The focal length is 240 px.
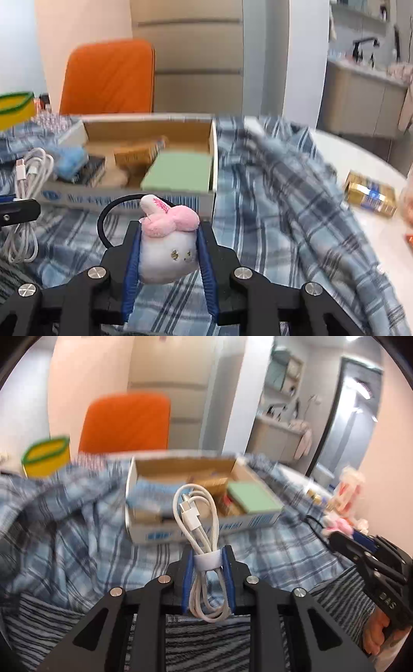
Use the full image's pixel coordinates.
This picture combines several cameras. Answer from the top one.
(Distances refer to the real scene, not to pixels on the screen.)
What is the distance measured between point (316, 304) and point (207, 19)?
1.12 metres

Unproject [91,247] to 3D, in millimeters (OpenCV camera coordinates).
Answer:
(-120, 85, 219)

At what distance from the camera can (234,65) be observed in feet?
3.45

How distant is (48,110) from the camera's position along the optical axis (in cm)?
215.2

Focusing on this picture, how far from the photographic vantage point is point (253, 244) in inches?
9.24

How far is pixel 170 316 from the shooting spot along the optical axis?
0.543ft

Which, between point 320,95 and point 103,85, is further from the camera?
point 320,95

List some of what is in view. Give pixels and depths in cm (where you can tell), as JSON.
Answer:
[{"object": "orange chair", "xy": [108, 81], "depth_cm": 57.6}, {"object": "gold packet", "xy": [370, 198], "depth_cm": 27.2}, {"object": "white table", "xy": [362, 157], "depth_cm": 40.6}, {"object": "cardboard box", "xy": [131, 206]}, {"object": "blue plaid shirt", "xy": [285, 192], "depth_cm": 28.4}, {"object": "small white plush bunny", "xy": [166, 250], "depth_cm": 10.5}]

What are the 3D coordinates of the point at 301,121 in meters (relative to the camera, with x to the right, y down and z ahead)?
(0.566, -0.265, 1.293)

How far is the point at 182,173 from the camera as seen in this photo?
0.27 meters

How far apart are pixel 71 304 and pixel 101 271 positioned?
0.02 meters

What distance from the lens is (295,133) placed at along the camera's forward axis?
1.408 ft

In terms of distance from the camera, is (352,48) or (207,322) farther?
(352,48)

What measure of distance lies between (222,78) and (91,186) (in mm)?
982

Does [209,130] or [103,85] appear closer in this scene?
[209,130]

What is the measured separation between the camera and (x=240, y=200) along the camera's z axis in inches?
11.17

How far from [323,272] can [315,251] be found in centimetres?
2.5

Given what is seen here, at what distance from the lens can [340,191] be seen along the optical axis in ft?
0.96
